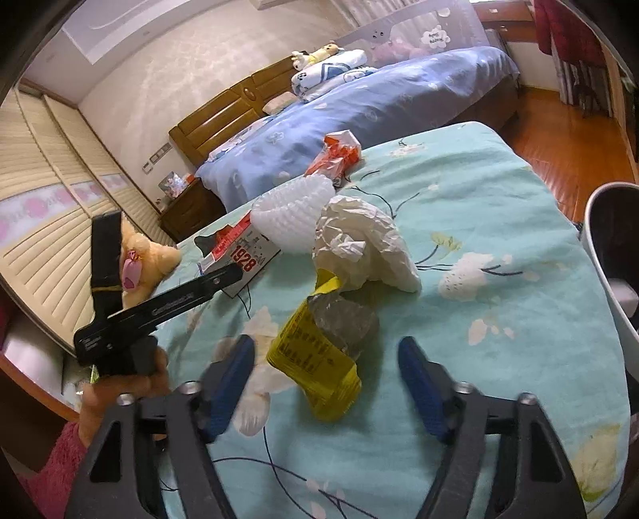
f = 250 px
### depth from camera for point 363,266
A. 60.7 cm
B. 22.8 cm
C. 37.2 cm
D. 14.0 cm
D

### Is point 278,274 set back farther from the camera than point 307,406?
A. No
B. Yes
B

### How much distance separates the camera from point 373,468?
A. 13.7 cm
B. 21.1 cm
C. 5.9 cm
D. 9.0 cm
D

### How far off is point 247,312 from whoever took this picture?
A. 2.2 cm
B. 10.4 cm
C. 22.3 cm
D. 4.8 cm
C

### depth check: point 370,193 beyond point 389,399?
A. No
B. Yes
B

